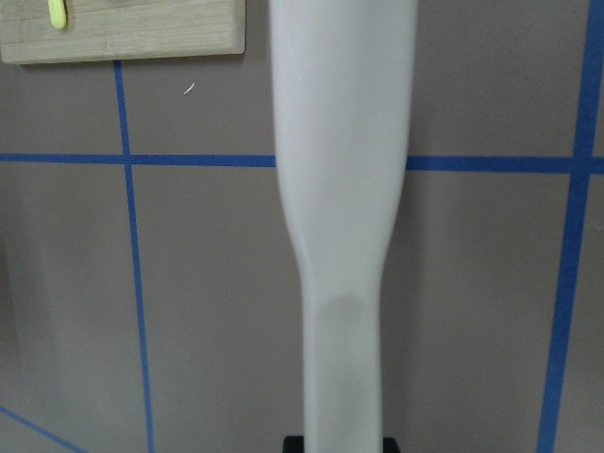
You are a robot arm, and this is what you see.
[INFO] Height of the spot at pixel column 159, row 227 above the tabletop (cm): 0.0
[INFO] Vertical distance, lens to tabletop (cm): 30.3
